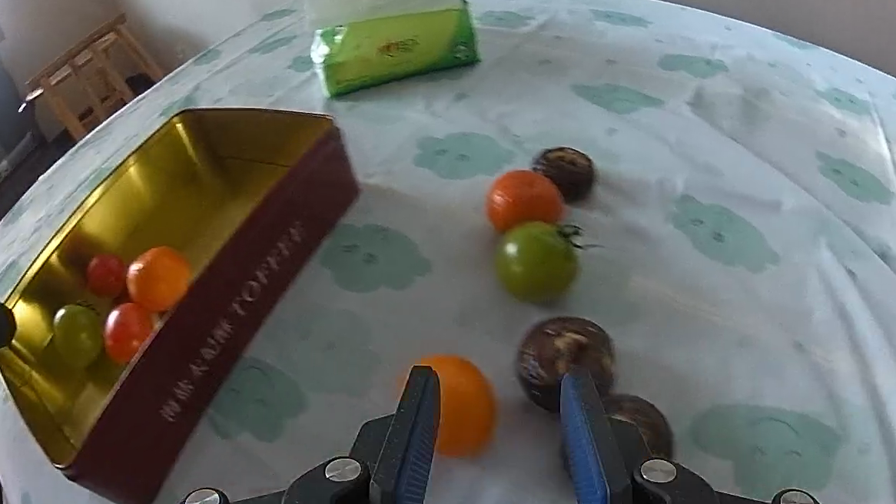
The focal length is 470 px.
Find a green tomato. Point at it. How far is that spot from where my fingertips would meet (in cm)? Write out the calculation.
Where the fingertips would meet: at (500, 388), depth ≈ 12.9 cm
Green tomato: at (535, 259), depth ≈ 19.6 cm
Forward = object depth − fingertip depth = 19.6 − 12.9 = 6.7 cm
Right of the fingertips ≈ 1.5 cm
Down from the fingertips ≈ -3.6 cm
Straight-line distance = √(forward² + right² + down²) = √(6.7² + 1.5² + (-3.6)²) = 7.8 cm
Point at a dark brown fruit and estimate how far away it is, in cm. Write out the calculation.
Pixel: (561, 342)
Opposite edges: (518, 378), (612, 344)
Size in the image = √((612 − 518)² + (378 − 344)²) = 100 px
Real size ≈ 3.9 cm
Distance from the camera = focal length × real size ÷ size in the image = 470 × 3.9 ÷ 100 = 18.3 cm
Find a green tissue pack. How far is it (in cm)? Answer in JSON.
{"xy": [377, 30], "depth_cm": 33.9}
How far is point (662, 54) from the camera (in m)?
0.38
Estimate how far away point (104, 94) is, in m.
1.17
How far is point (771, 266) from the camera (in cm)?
21.6
